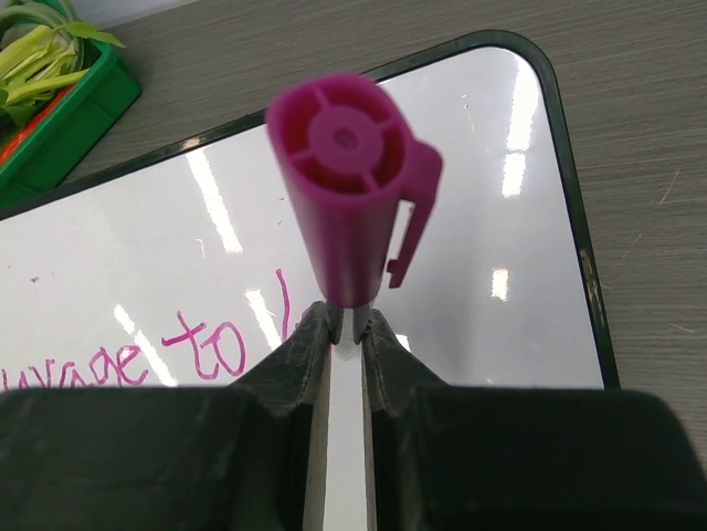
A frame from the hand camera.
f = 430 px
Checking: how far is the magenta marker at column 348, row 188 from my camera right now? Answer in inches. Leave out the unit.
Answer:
2.2
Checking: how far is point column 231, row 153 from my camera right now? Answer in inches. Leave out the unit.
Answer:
7.1
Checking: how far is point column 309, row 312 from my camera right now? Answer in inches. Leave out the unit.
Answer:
5.4
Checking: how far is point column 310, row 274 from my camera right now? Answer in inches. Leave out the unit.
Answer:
7.3
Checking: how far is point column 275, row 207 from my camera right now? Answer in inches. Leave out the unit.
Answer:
7.2
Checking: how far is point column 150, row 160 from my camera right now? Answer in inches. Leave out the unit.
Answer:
7.5
